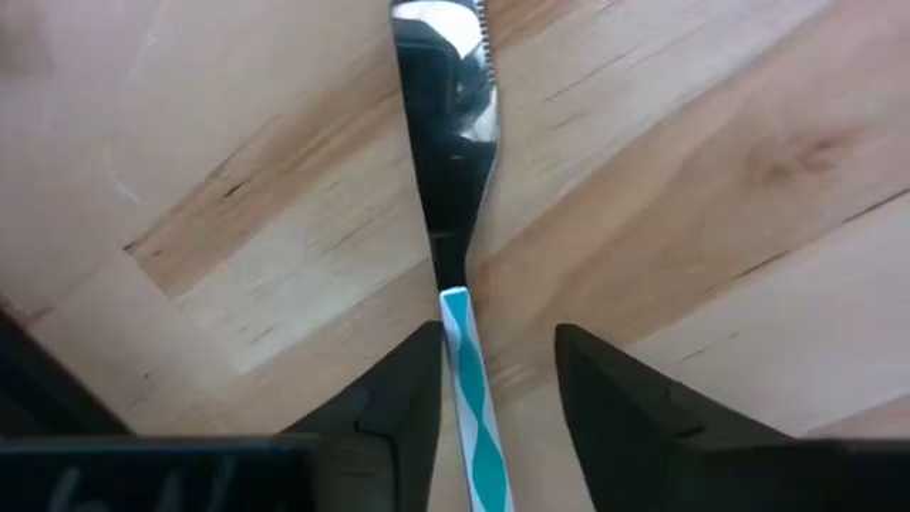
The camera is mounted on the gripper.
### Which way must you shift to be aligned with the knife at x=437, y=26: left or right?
left

